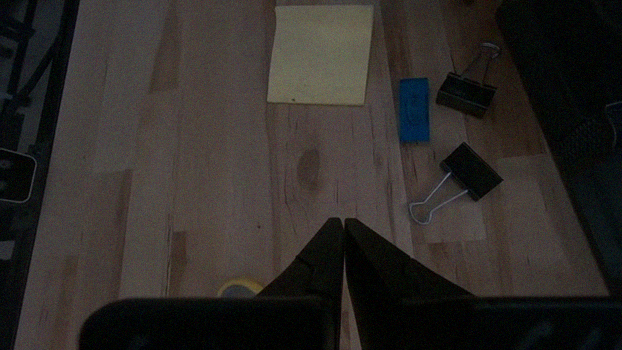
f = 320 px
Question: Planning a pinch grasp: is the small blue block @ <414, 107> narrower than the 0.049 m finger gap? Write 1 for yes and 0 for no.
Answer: 1

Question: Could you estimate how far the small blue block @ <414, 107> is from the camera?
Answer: 0.214 m

